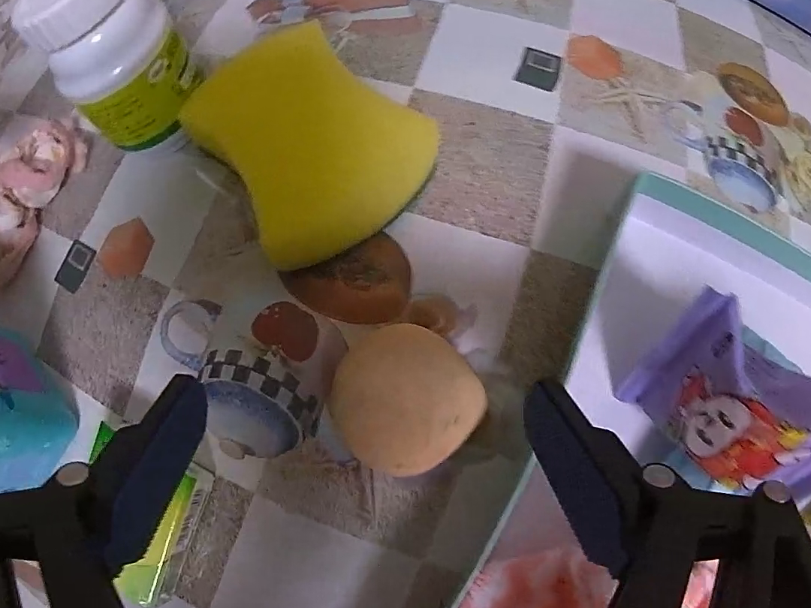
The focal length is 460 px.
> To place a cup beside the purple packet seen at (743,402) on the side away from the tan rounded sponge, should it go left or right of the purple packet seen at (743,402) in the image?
right
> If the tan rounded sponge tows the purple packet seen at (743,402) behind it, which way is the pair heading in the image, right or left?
left
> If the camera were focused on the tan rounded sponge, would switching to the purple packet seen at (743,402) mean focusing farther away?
no
